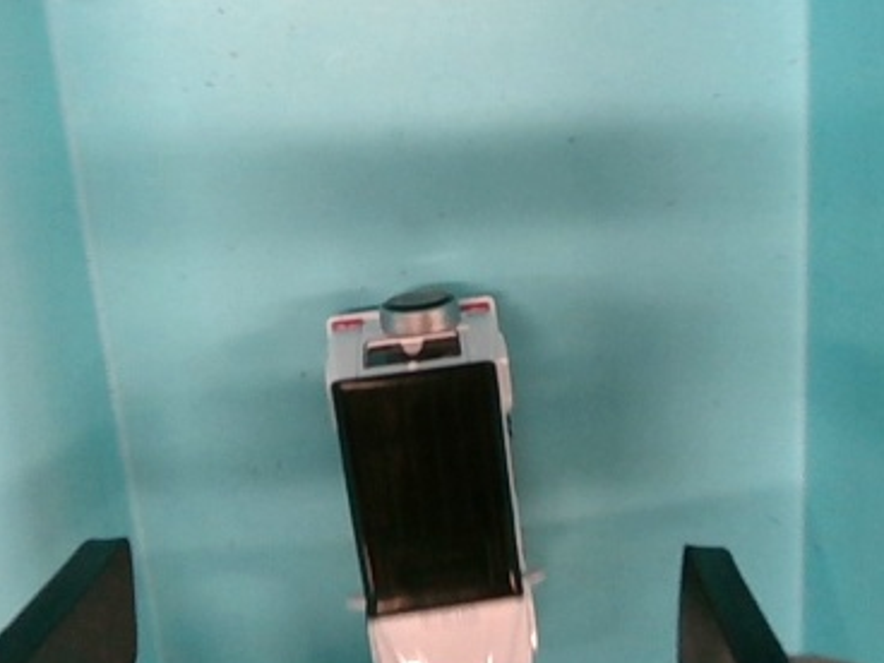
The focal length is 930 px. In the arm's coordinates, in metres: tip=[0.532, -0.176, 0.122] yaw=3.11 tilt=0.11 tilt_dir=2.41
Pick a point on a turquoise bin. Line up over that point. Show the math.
Turquoise bin: at (688, 73)
Spot straight below the gripper: (407, 417)
Error right in the image ≈ 0.085 m
Error up in the image ≈ 0.084 m
Image right, in the arm's axes = (cos(yaw), sin(yaw)) = (cos(3.11), sin(3.11)) = (-1.000, 0.032)
Image up, in the arm's axes = (-sin(yaw), cos(yaw)) = (-0.032, -1.000)
Move = error right × image right + error up × image up = 0.085 × (-1.000, 0.032) + 0.084 × (-0.032, -1.000) = (-0.088, -0.081) m
New position = tip + move = (0.532, -0.176) + (-0.088, -0.081) = (0.444, -0.257) m
Distance to move = √((-0.088)² + (-0.081)²) = 0.120 m
Lined up before the move (within 0.02 m)? 0.120 ≥ 0.02, so no
